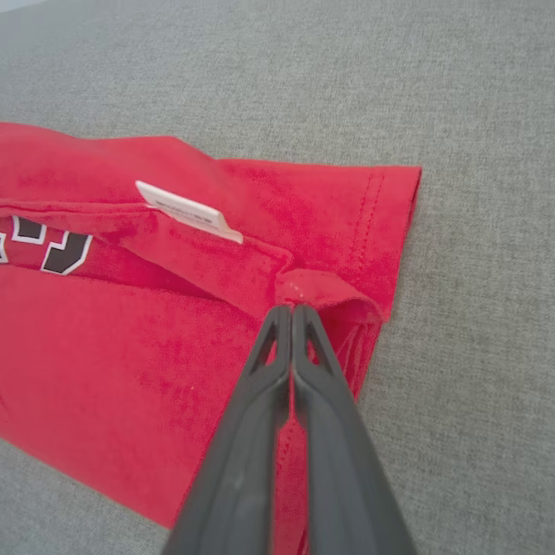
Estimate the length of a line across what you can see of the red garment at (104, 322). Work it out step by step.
True size ≈ 14.1 cm
Opposite edges: (85, 483), (127, 138)
Apparent size = √((127 − 85)² + (483 − 138)²) = 348 px
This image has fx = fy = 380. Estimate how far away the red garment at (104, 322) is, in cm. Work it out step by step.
Distance from the camera = focal length × true size ÷ apparent size = 380 × 14.1 ÷ 348 = 15.4 cm
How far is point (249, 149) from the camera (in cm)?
17.3
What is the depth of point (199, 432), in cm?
12.1
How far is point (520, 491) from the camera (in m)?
0.10
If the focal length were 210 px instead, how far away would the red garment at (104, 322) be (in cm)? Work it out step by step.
Distance from the camera = focal length × true size ÷ apparent size = 210 × 14.1 ÷ 348 = 8.5 cm
